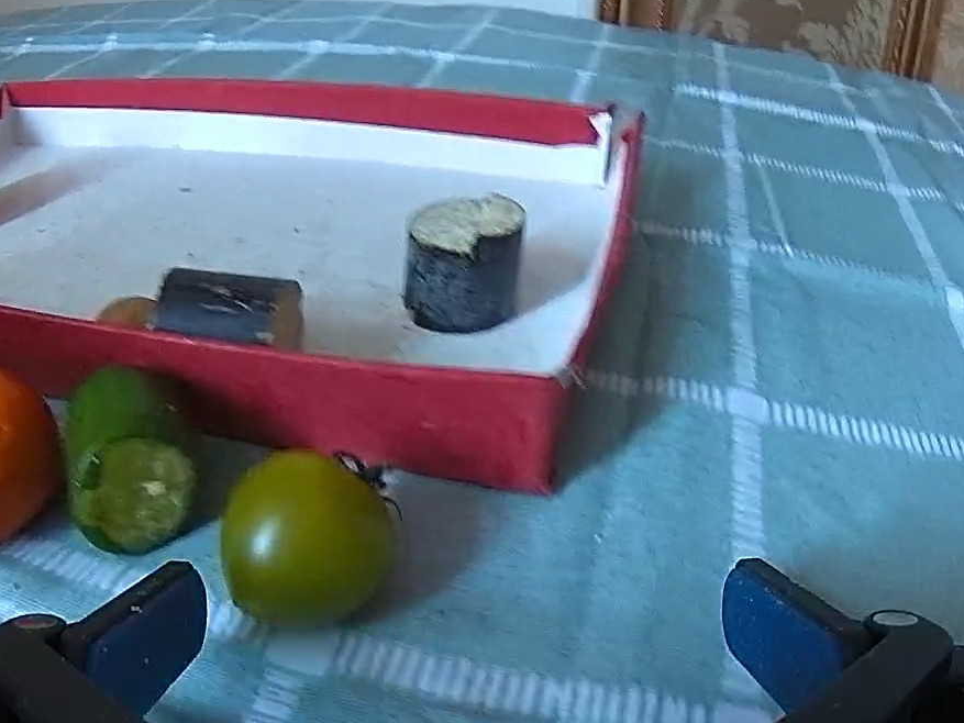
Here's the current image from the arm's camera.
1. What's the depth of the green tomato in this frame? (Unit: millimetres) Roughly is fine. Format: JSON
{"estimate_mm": 148}
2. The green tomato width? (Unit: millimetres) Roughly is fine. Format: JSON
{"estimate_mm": 34}
